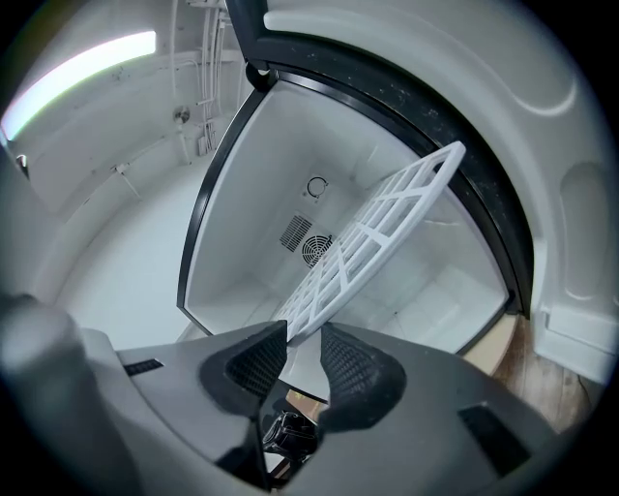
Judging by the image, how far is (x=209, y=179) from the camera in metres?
0.141

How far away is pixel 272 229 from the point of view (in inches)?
14.48

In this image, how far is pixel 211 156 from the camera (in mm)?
1621

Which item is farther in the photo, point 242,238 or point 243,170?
point 242,238

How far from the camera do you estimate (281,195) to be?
302 mm

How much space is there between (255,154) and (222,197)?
0.212ft

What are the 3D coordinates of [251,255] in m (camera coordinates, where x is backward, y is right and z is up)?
(-0.372, -0.146, -0.017)

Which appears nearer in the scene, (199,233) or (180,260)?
(199,233)

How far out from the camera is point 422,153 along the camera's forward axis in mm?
88

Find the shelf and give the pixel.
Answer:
(373,232)

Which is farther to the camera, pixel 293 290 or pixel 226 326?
pixel 293 290

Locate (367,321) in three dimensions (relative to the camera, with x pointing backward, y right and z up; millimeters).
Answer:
(-374, 170, -206)

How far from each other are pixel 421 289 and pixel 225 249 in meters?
0.425

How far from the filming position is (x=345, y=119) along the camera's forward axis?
0.109 metres

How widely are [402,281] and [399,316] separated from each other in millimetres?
88

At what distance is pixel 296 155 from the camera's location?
0.755 feet

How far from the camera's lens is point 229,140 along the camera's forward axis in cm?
12.5

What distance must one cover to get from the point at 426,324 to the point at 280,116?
1.350 feet
